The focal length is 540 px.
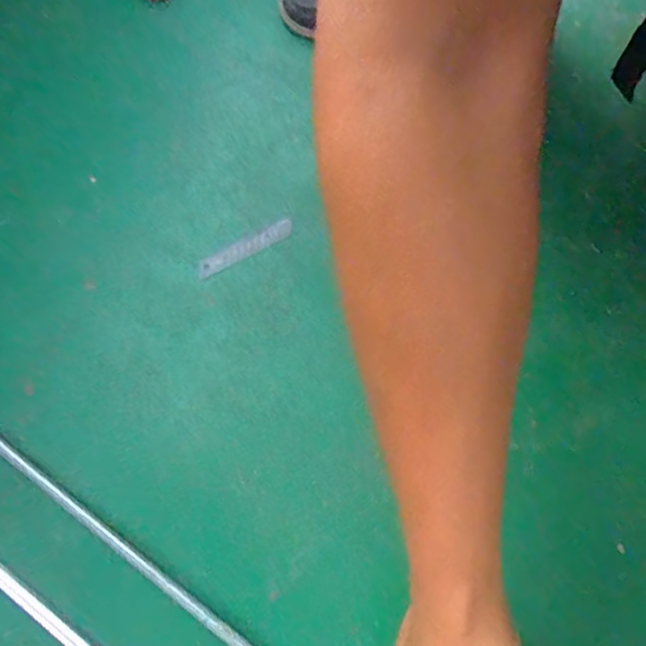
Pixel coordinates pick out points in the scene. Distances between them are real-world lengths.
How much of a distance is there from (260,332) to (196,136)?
20.4 centimetres

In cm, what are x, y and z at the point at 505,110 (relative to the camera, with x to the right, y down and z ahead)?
(6.7, -7.8, 19.4)

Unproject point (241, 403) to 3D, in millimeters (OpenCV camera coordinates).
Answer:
(-75, 74, 498)

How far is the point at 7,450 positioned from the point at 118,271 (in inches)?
6.89

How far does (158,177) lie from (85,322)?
0.499 feet

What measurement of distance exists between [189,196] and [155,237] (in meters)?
0.051

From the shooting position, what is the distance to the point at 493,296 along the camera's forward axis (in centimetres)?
21.5

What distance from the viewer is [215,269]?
507 mm

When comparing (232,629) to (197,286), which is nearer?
(232,629)

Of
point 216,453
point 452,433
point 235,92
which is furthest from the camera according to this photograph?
point 235,92

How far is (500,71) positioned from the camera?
0.187 meters

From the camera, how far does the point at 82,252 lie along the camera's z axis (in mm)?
502

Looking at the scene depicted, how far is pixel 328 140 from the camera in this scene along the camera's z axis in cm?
20.0

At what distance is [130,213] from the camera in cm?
50.2

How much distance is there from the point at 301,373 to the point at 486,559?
0.289m

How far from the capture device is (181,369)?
50.1 centimetres

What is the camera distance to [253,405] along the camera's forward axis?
1.633 feet

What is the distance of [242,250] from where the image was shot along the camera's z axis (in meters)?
0.508

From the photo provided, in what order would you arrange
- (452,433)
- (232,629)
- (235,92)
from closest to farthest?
(452,433)
(232,629)
(235,92)

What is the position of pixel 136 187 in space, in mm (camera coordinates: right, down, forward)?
(-173, -126, 505)

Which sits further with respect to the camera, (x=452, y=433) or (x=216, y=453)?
(x=216, y=453)

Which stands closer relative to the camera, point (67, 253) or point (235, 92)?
point (67, 253)

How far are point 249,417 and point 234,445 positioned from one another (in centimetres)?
2.7
